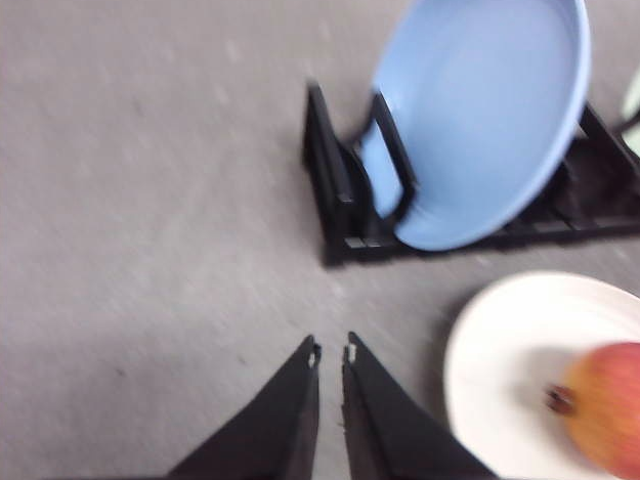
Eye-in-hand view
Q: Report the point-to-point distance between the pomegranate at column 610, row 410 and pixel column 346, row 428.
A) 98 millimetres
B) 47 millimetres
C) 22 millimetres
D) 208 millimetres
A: D)
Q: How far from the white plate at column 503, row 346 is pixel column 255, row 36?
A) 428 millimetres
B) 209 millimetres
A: A)
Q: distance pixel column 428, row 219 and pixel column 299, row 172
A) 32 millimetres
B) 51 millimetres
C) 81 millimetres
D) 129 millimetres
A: D)
